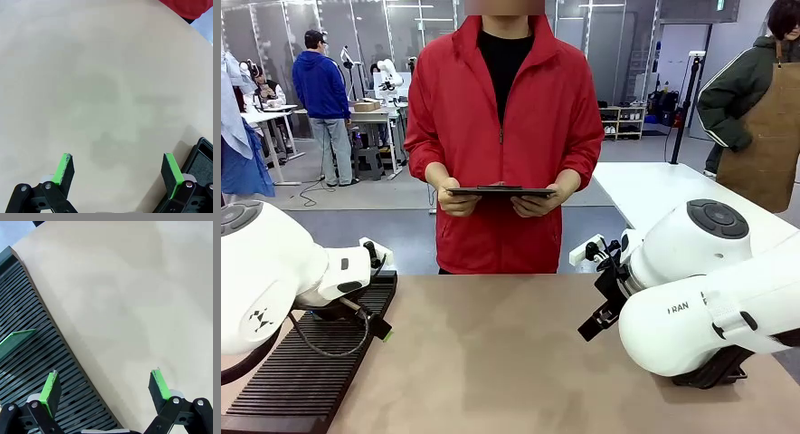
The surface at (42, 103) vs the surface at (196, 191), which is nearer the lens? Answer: Should be the surface at (196, 191).
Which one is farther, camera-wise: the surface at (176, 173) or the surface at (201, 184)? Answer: The surface at (201, 184), I'd say.
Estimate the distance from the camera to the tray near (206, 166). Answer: It's roughly 9.9 inches from the lens.
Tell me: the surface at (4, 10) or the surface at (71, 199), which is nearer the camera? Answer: The surface at (71, 199) is nearer the lens.
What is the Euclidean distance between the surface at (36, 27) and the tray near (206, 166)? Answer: Best guess: 16.9 inches.
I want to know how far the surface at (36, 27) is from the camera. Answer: I'd estimate 10.5 inches.
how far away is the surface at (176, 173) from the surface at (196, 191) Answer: ~0.8 inches
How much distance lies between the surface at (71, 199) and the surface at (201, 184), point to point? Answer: Around 9.5 inches.
